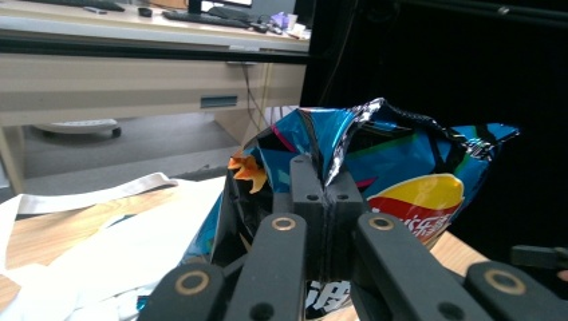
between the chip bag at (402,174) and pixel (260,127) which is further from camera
pixel (260,127)
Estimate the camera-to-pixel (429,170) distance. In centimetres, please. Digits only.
11.6
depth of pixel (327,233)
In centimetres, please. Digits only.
8.4
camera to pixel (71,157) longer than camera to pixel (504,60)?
Yes
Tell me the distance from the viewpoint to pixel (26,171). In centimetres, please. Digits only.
130.2
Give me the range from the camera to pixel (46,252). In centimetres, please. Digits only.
36.4
